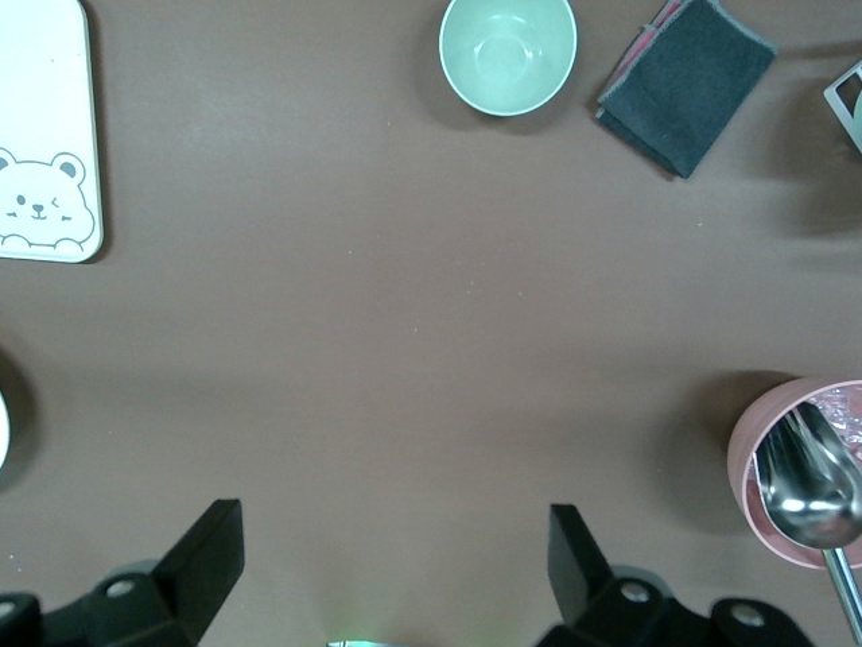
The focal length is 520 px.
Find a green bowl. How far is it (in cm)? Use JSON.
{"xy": [507, 50], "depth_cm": 48.6}
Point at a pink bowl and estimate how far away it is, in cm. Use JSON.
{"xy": [768, 410], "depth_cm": 49.6}
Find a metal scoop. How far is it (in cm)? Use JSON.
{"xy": [810, 477], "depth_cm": 51.2}
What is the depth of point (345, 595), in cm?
62.8
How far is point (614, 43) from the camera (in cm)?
49.3
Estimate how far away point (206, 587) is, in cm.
12.6
